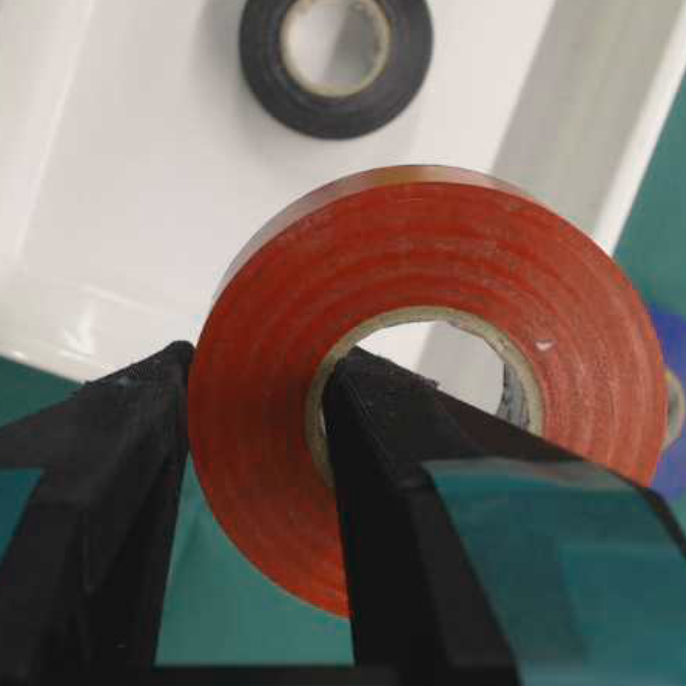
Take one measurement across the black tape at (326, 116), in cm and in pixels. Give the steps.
True size ~ 6.6 cm
Edges: (241, 53), (430, 53)
Size in the image = 430 - 241 = 189 px
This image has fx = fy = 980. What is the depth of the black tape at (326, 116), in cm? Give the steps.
Distance = focal length * true size / size in the image = 980 * 6.6 / 189 = 34.2 cm
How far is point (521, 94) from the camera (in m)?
0.362
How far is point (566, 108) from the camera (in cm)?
36.0
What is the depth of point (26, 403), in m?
0.383
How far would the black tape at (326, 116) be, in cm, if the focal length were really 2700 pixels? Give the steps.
Distance = focal length * true size / size in the image = 2700 * 6.6 / 189 = 94.3 cm
